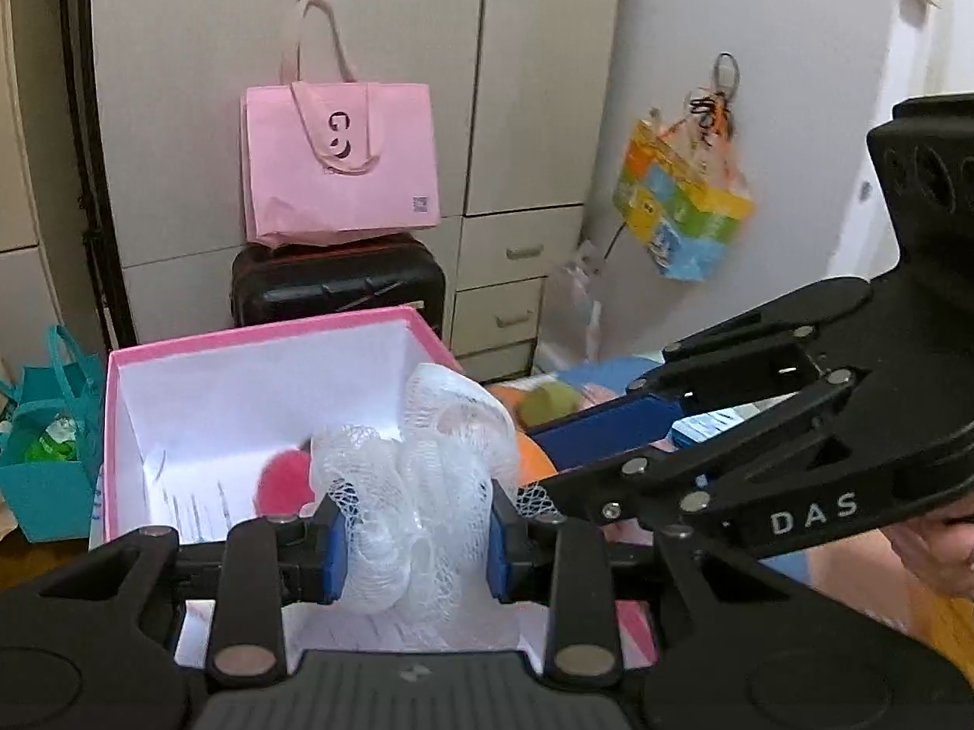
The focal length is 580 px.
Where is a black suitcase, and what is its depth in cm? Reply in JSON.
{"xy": [293, 283], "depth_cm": 91.6}
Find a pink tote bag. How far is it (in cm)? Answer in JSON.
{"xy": [336, 163], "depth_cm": 90.9}
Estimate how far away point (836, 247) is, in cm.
72.9
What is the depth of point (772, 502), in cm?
10.3
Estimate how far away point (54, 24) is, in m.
0.89
